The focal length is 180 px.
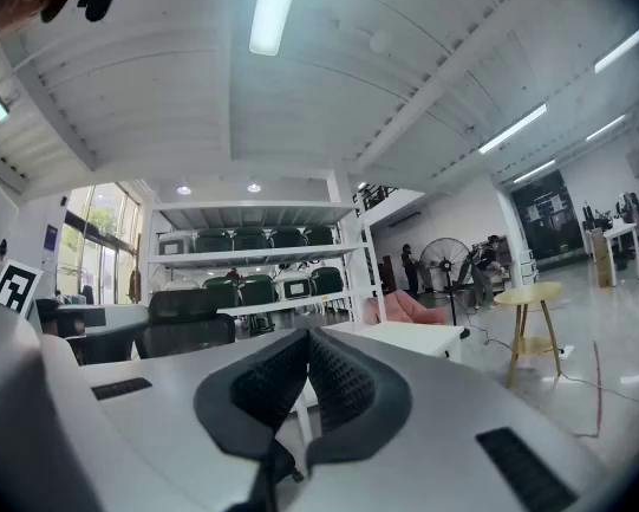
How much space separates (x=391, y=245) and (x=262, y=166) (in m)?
5.347

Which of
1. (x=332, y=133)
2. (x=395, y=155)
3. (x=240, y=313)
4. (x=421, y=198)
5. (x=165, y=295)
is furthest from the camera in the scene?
(x=421, y=198)

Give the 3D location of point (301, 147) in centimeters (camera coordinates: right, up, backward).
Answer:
(-23.6, 152.2, -224.1)

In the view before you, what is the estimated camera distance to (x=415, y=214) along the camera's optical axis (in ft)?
17.509

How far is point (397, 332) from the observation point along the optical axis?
3.587 ft

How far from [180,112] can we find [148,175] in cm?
103.2

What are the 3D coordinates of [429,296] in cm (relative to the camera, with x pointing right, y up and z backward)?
(326.3, -122.8, -490.5)

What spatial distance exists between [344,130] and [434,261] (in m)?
2.386

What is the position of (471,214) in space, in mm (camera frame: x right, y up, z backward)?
(3974, 992, -3828)

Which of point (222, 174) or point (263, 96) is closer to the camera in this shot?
point (263, 96)

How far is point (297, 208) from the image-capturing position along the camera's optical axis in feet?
5.718

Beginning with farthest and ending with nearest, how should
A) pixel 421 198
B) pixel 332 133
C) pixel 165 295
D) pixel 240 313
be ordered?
pixel 421 198 → pixel 332 133 → pixel 240 313 → pixel 165 295

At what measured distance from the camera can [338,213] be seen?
2057 millimetres

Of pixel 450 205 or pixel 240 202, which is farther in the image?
pixel 450 205

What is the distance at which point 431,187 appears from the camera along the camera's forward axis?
3587mm

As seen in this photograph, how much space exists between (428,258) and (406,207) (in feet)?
8.585

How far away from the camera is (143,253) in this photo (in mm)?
1043

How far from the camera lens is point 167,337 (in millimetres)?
728

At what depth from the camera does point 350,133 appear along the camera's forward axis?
2098mm

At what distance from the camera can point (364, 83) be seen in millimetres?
1363

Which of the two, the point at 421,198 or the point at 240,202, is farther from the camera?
the point at 421,198

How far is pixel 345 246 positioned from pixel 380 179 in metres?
2.030

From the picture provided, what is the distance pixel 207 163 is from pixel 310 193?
2.764 meters
